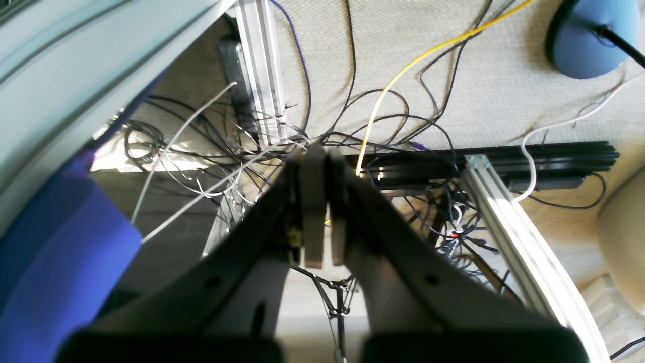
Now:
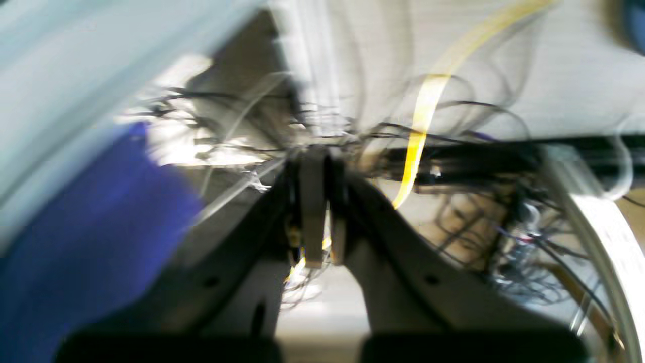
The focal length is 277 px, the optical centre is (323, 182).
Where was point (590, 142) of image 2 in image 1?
[501, 152]
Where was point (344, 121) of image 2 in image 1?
[290, 130]
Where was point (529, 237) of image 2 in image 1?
[453, 233]
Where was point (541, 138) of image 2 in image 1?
[461, 148]
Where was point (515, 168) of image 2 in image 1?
[444, 173]
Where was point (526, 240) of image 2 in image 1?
[452, 236]
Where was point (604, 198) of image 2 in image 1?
[511, 199]
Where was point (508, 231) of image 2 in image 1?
[438, 229]
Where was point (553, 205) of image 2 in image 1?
[471, 205]
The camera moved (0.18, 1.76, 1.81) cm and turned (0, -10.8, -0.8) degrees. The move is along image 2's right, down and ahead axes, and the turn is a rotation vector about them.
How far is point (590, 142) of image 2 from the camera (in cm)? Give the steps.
Match in image 1: (501, 152)
Lens distortion: small
With the camera's turn undone = (501, 152) rotated by (0, 10.8, 0.8) degrees = (587, 150)
Disparity in y = 150 - 142 = 8 px, too small to triangulate
Depth ≈ 63.9 cm
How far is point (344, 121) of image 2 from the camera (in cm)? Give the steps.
Match in image 1: (290, 130)
Lens distortion: small
With the camera's turn undone = (290, 130) rotated by (0, 10.8, 0.8) degrees = (343, 130)
Disparity in y = 130 - 121 = 9 px, too small to triangulate
Depth ≈ 71.7 cm
